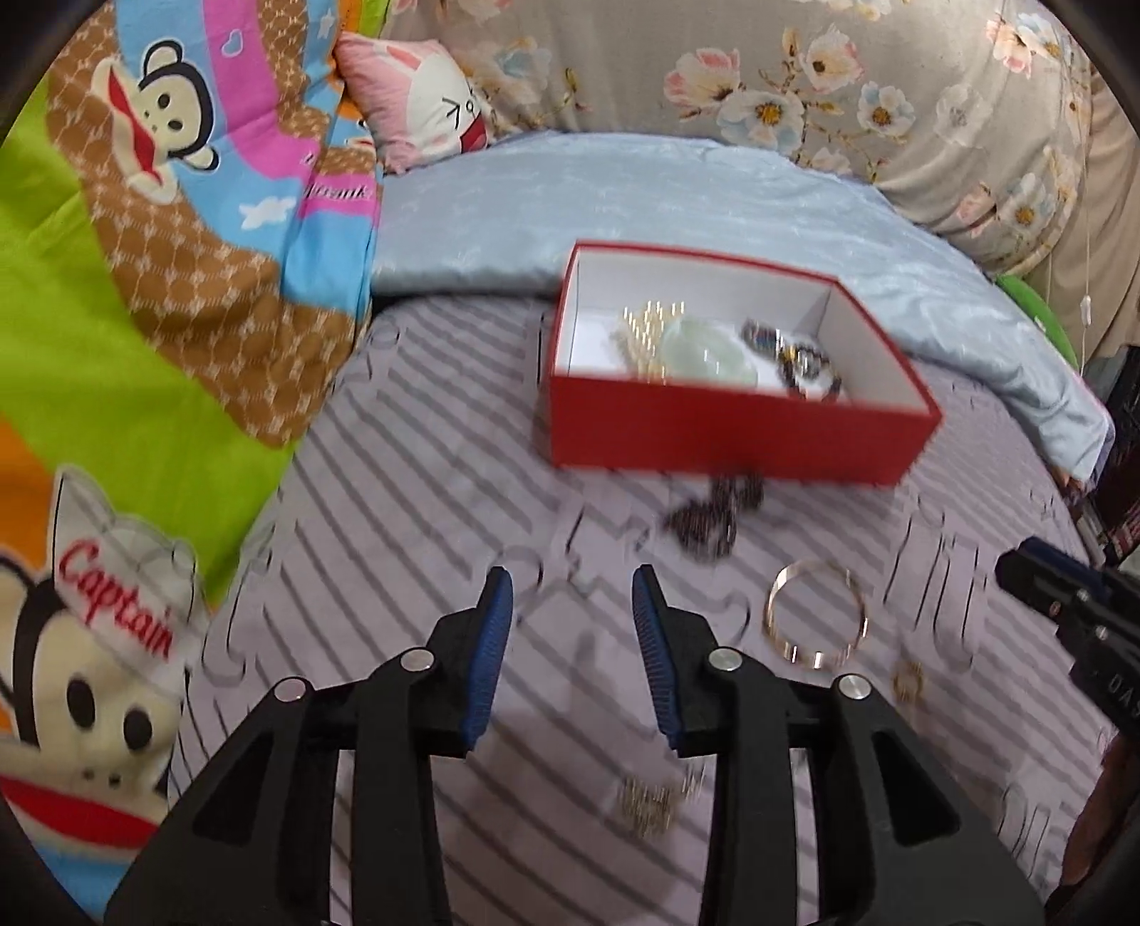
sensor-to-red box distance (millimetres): 208
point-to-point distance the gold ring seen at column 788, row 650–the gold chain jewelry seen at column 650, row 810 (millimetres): 94
